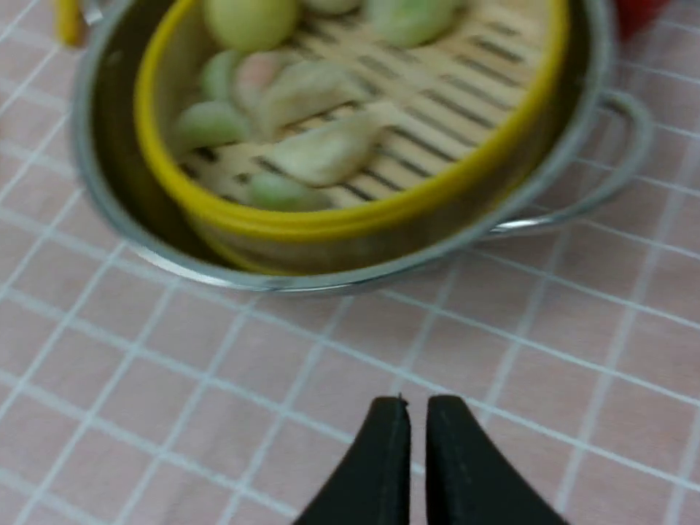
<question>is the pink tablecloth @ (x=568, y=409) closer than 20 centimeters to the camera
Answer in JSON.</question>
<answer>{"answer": false}</answer>
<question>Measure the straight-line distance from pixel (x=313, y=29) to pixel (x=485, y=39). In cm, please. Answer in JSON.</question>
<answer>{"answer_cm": 10.4}</answer>
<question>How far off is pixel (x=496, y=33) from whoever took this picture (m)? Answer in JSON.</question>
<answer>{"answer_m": 0.372}</answer>
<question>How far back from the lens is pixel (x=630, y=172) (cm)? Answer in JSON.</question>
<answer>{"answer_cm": 28.8}</answer>
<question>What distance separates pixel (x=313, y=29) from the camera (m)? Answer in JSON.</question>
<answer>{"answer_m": 0.405}</answer>
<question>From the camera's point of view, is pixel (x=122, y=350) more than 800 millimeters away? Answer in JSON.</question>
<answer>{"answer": false}</answer>
